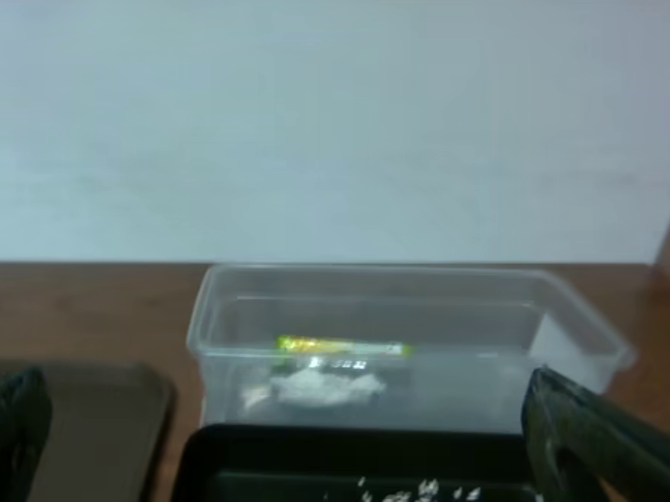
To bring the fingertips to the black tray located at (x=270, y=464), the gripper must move 0.8 cm left, 23.6 cm down and 18.3 cm forward.
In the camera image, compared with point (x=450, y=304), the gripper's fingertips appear lower.
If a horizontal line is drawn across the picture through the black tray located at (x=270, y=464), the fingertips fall above it.
